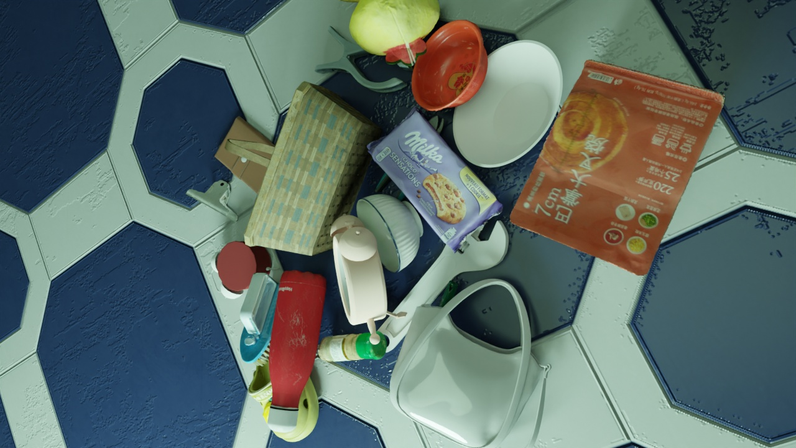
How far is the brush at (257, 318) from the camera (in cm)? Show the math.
Edge pixels: (264, 273), (249, 363)
True size across the line of sight ≈ 14.5 cm
Size in pixels = √((264 − 249)² + (363 − 273)²) = 91 px
Focal length ≈ 570 px
Distance from the camera = focal length × true size / size in pixels = 570 × 14.5 / 91 = 90.8 cm
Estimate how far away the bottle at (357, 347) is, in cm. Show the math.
Edge pixels: (317, 349), (388, 345)
True size across the line of sight ≈ 10.8 cm
Size in pixels = √((388 − 317)² + (349 − 345)²) = 71 px
Distance from the camera = focal length × true size / size in pixels = 570 × 10.8 / 71 = 86.7 cm
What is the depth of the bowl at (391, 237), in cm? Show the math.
Edge pixels: (369, 195), (406, 267)
True size across the line of sight ≈ 11.7 cm
Size in pixels = √((406 − 369)² + (267 − 195)²) = 81 px
Distance from the camera = focal length × true size / size in pixels = 570 × 11.7 / 81 = 82.3 cm
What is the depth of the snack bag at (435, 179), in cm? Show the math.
Edge pixels: (392, 130), (477, 228)
True size across the line of sight ≈ 18.1 cm
Size in pixels = √((477 − 392)² + (228 − 130)²) = 130 px
Distance from the camera = focal length × true size / size in pixels = 570 × 18.1 / 130 = 79.4 cm
